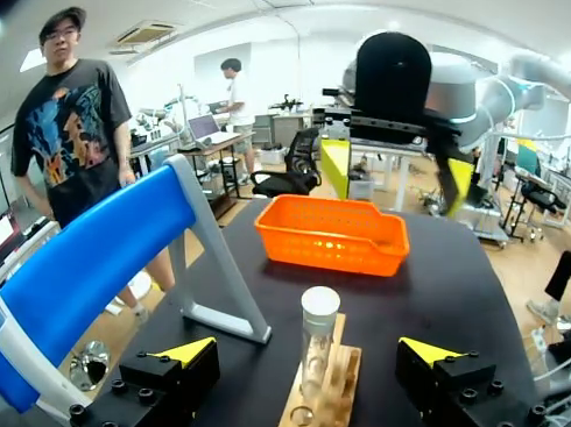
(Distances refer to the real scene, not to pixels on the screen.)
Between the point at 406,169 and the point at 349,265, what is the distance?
4.800ft

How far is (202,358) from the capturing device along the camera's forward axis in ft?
0.267

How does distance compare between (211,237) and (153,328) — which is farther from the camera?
(153,328)

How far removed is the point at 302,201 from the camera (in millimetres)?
573

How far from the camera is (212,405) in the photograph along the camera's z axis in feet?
0.786

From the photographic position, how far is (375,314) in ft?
1.190

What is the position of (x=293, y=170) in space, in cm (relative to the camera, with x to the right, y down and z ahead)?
(5.5, -33.0, 187.3)

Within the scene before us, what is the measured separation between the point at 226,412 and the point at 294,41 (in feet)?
18.452

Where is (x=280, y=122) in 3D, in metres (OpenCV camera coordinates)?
(-0.102, -1.474, 3.814)

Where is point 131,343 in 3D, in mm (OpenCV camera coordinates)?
(-276, 211, 324)

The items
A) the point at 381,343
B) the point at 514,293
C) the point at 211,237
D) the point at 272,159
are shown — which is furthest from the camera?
the point at 272,159

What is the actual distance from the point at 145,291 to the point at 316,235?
160.4 centimetres

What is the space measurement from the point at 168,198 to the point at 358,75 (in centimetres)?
20.7

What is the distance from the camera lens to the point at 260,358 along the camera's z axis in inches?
12.13

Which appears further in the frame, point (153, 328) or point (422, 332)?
point (153, 328)

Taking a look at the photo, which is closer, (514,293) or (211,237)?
(211,237)

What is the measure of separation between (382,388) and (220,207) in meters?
2.443

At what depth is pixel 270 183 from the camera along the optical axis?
1904 millimetres

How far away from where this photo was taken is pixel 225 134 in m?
2.199

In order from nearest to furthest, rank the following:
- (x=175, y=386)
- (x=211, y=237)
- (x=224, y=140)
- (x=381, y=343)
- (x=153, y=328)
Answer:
(x=175, y=386) < (x=211, y=237) < (x=381, y=343) < (x=153, y=328) < (x=224, y=140)

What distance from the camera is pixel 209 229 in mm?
263

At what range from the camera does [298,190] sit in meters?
1.790

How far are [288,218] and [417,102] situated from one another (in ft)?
1.443
